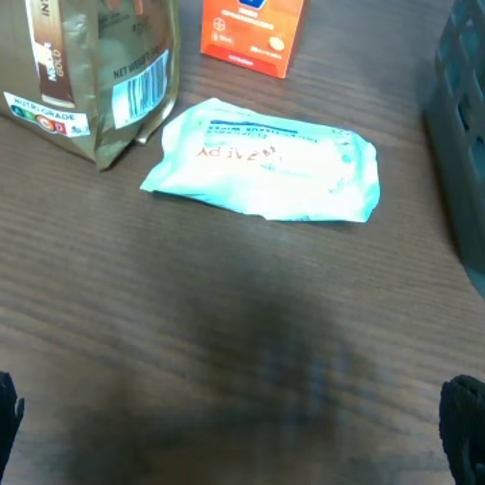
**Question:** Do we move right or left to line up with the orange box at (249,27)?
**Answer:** Right

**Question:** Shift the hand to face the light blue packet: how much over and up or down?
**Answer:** Right: 28 mm, then up: 5 mm

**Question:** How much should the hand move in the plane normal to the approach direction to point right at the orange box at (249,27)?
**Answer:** Right: 15 mm, then up: 74 mm

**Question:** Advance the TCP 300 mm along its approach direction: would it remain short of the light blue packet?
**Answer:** Nope

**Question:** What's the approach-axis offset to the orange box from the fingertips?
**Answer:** 266 mm

